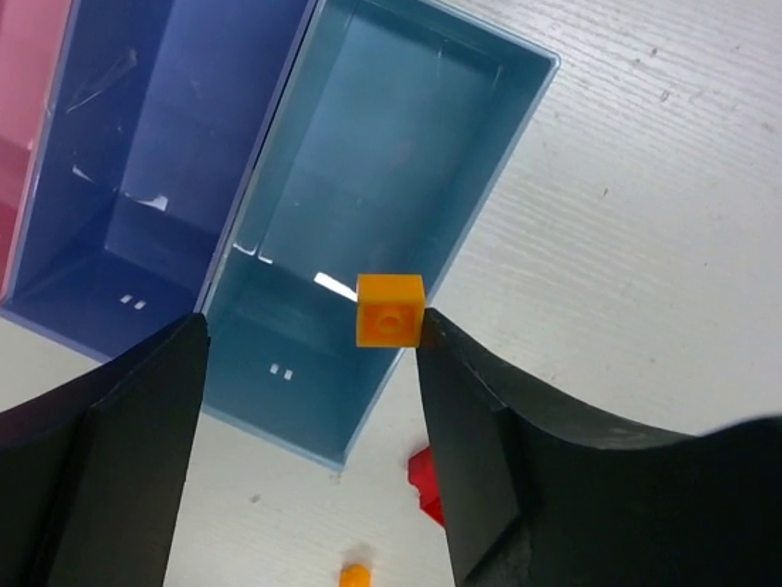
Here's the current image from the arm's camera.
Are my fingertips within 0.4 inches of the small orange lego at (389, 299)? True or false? false
